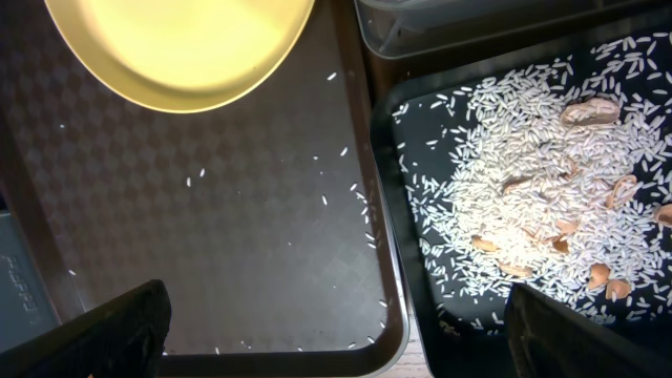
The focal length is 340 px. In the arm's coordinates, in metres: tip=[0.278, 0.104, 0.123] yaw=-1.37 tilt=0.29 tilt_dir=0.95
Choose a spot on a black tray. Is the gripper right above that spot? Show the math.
Black tray: pixel (473, 355)
Going straight down, the gripper lands at: (374, 197)
Error right in the picture ≈ 0.070 m
Error up in the picture ≈ -0.106 m
Picture right, in the arm's axes = (cos(yaw), sin(yaw)) = (cos(-1.37), sin(-1.37)) = (0.199, -0.980)
Picture up, in the arm's axes = (-sin(yaw), cos(yaw)) = (0.980, 0.199)
Move = error right · picture right + error up · picture up = 0.070 · (0.199, -0.980) + (-0.106) · (0.980, 0.199) = (-0.090, -0.090) m
Target = tip + move = (0.278, 0.104) + (-0.090, -0.090) = (0.188, 0.014) m
Length of the move = √((-0.090)² + (-0.090)²) = 0.127 m
Lined up (within 0.02 m)? 0.127 ≥ 0.02, so no
